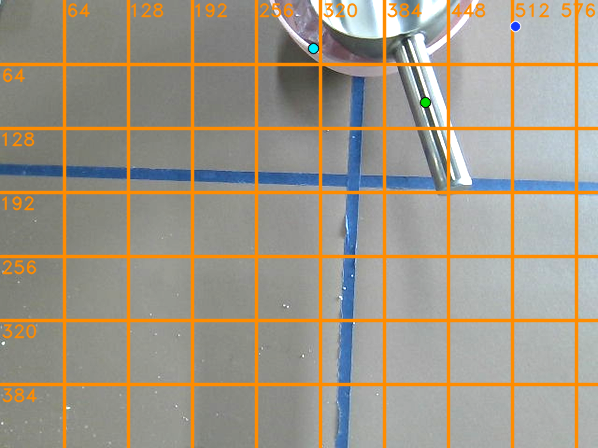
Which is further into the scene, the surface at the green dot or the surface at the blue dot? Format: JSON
{"result": "surface at the blue dot"}
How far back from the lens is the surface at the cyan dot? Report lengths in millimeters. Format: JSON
{"result_mm": 302}
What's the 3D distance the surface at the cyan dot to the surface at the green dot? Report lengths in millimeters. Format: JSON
{"result_mm": 100}
